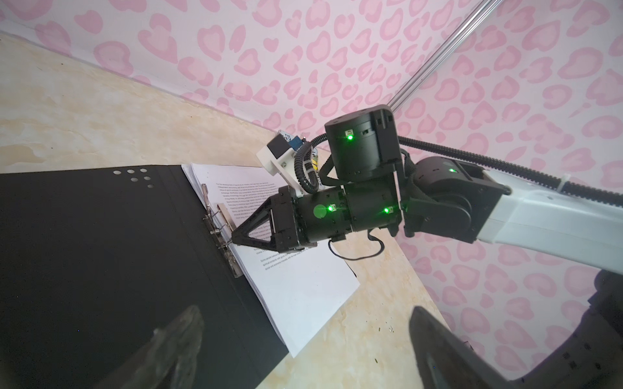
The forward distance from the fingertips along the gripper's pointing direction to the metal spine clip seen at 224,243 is 19.3 cm.
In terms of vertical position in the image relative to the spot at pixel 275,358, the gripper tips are further up.
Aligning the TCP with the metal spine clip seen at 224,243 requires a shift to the left.
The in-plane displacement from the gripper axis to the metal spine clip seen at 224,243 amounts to 11.1 cm left and 11.4 cm down.
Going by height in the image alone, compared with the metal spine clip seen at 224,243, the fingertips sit lower.
